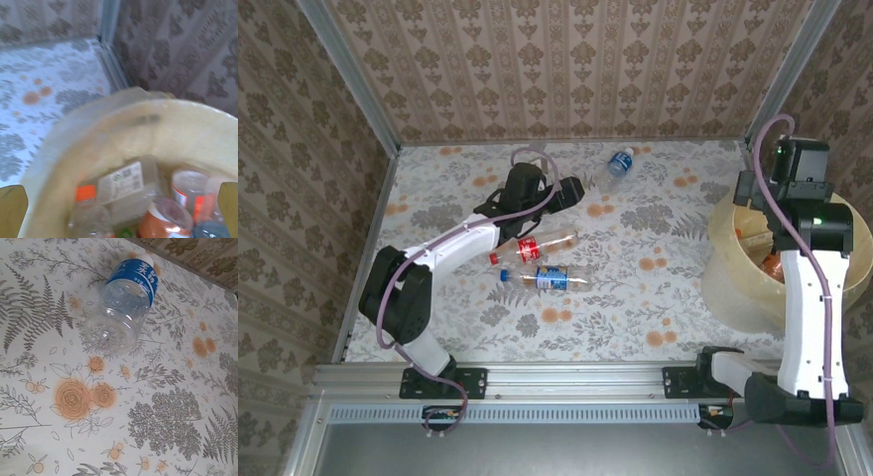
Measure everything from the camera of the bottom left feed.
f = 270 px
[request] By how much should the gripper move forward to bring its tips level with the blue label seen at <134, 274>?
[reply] The axial distance from the jaws to the blue label seen at <134, 274> is 274 millimeters.
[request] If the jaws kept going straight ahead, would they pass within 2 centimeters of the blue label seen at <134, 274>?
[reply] nope
